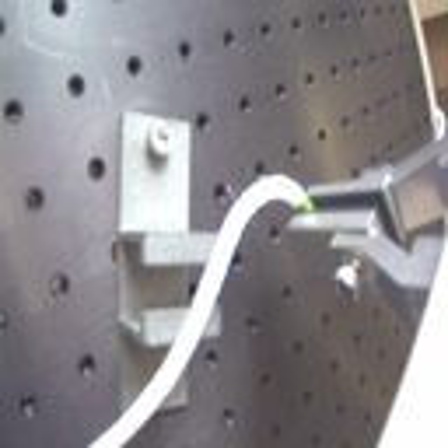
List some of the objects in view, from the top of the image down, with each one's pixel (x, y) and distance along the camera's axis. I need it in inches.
- silver screw: [162, 138], 5.4 in
- grey metal bracket: [159, 250], 4.4 in

